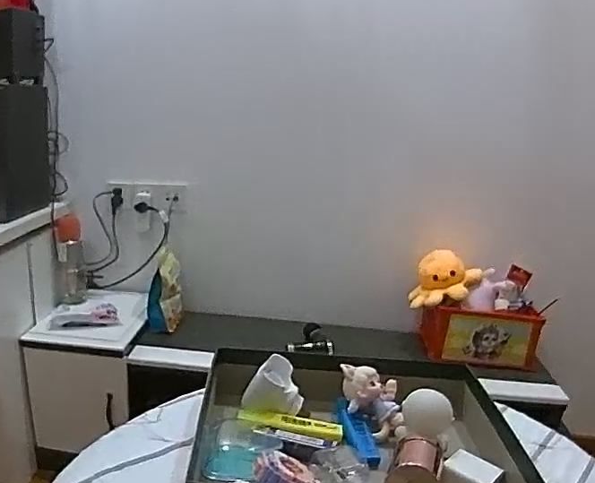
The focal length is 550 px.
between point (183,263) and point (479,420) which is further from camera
point (183,263)
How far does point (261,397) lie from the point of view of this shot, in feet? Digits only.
1.7
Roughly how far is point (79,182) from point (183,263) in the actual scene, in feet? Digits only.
1.4
